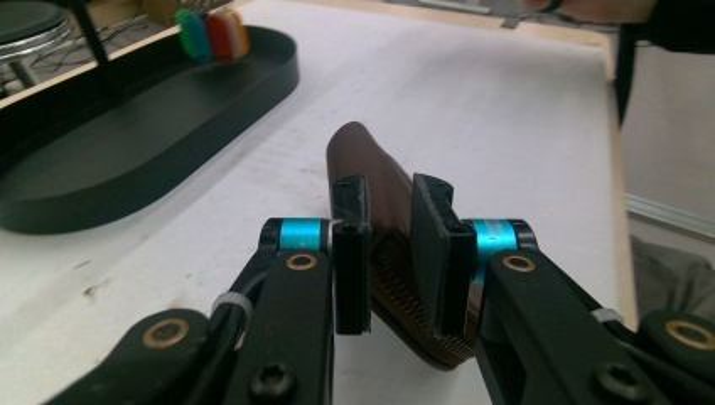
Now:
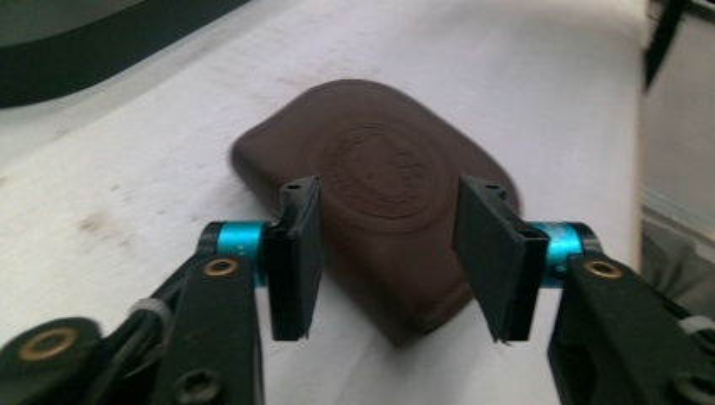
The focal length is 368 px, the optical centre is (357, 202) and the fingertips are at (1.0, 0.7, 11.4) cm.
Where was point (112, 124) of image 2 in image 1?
[180, 225]
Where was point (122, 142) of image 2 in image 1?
[189, 239]
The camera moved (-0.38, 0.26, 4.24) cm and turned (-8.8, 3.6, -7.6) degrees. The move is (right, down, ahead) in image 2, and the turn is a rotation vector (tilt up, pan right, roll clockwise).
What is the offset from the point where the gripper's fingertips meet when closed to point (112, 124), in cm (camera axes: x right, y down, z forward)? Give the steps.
Same point in image 1: (180, 225)
Lens distortion: small
With the camera's turn undone = (180, 225) rotated by (8.8, -3.6, 7.6) degrees = (151, 142)
Parallax in x = 151 - 112 = 39 px
Pixels from centre = 151 - 357 = -206 px
Depth = (focal length * move right - pixels from centre * move ahead) / parallax = (368 * (-0.38) - (-206) * 4.24) / 39 = (-139.84 - (-873.44)) / 39 = 733.6 / 39 = 18.8 cm
Right of the camera ≈ -12.7 cm
Down from the camera ≈ -4.1 cm
From the fingertips = (right, down, depth) - fingertips = (-12.7, -4.1, 18.8) - (1.0, 0.7, 11.4) = (-13.7, -4.8, 7.4) cm
If I closed now, would that point be between the fingertips? no
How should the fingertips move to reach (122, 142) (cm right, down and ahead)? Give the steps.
Same point in image 1: (189, 239)
Lens distortion: small
With the camera's turn undone = (189, 239) rotated by (8.8, -3.6, 7.6) degrees = (160, 158)
Parallax in x = 160 - 122 = 38 px
Pixels from centre = 160 - 357 = -197 px
Depth = (focal length * move right - pixels from centre * move ahead) / parallax = (368 * (-0.38) - (-197) * 4.24) / 38 = (-139.84 - (-835.28)) / 38 = 695.44 / 38 = 18.3 cm
Right of the camera ≈ -11.9 cm
Down from the camera ≈ -3.0 cm
From the fingertips = (right, down, depth) - fingertips = (-11.9, -3.0, 18.3) - (1.0, 0.7, 11.4) = (-12.9, -3.7, 6.9) cm
If I closed now, would that point be between the fingertips? no
